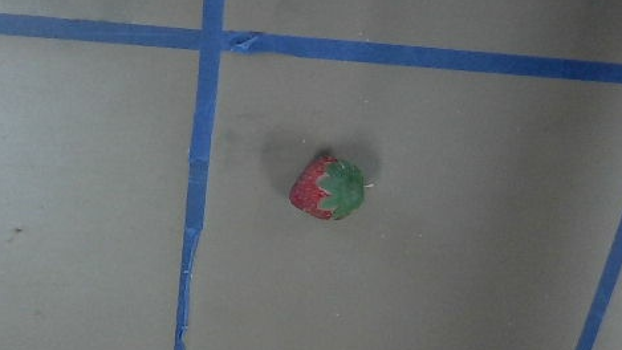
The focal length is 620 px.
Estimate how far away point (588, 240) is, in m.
0.340
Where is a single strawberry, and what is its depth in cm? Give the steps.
Pixel: (330, 188)
Edges: (301, 174), (361, 204)
Apparent span = √((361 - 301)² + (204 - 174)²) = 67 px
Real span ≈ 3.3 cm
Distance = focal length · real span / apparent span = 620 · 3.3 / 67 = 30.5 cm
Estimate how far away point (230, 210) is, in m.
0.327
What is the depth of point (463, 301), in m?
0.352
